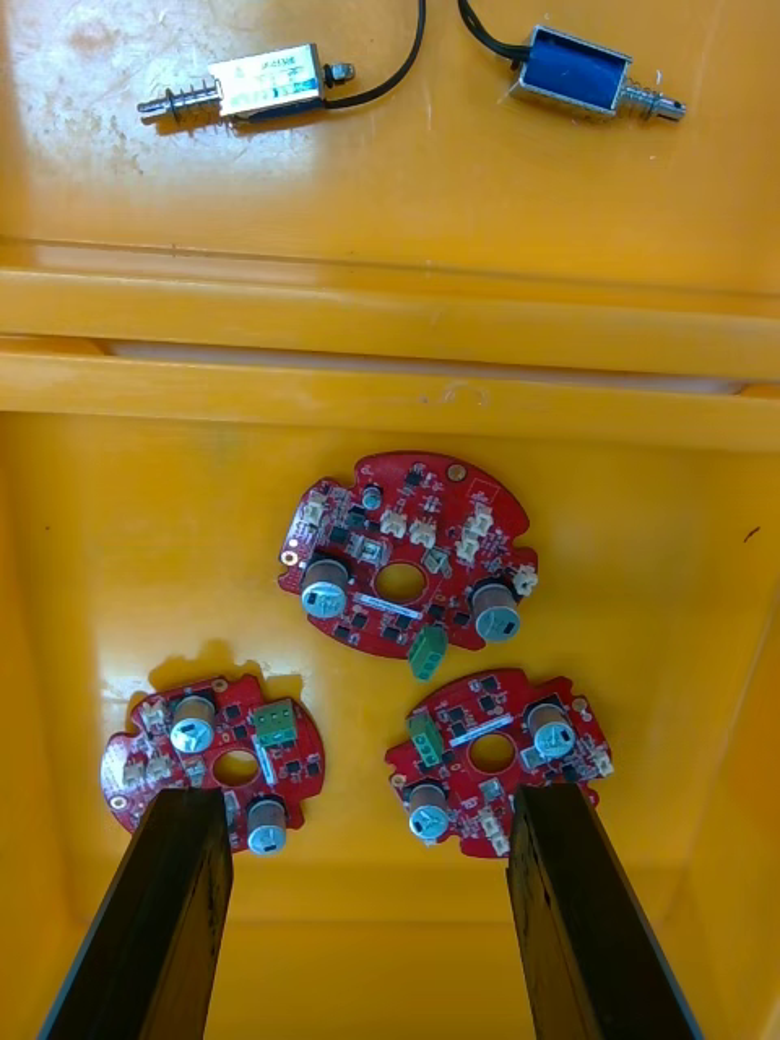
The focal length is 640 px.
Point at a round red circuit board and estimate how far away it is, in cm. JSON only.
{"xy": [455, 525], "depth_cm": 22.8}
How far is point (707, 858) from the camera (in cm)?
29.9
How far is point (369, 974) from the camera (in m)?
0.307
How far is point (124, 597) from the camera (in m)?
0.247
